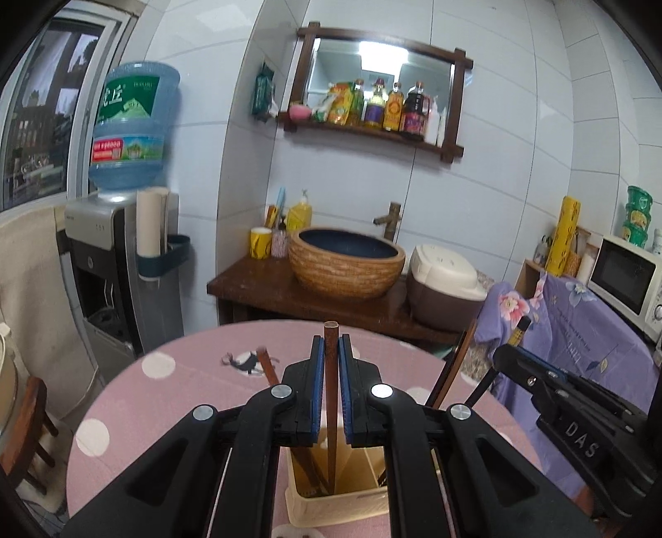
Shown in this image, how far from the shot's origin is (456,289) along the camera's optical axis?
59.6cm

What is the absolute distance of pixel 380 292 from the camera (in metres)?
0.757

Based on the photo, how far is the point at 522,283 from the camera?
3.316ft

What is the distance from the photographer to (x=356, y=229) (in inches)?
42.20

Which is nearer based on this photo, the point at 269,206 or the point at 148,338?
the point at 148,338

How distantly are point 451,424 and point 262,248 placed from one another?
96.1cm

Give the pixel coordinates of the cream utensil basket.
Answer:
(339, 503)

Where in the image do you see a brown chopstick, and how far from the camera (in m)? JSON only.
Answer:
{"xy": [330, 397], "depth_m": 0.129}

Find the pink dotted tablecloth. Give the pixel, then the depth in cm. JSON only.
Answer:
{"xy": [199, 381], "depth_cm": 37.4}

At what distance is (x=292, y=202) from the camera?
3.464ft

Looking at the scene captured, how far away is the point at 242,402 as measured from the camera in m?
0.359

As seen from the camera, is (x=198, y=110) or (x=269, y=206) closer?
(x=198, y=110)

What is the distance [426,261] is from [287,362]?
437mm

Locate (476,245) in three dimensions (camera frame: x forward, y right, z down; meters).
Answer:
(1.026, 0.669, -0.147)

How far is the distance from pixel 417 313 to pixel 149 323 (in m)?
0.834

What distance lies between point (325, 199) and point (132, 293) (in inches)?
32.01

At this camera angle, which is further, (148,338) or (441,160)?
(441,160)

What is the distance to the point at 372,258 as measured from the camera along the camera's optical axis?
924mm

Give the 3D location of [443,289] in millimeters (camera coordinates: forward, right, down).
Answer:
(606, 287, 30)

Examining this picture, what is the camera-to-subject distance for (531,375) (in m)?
0.100
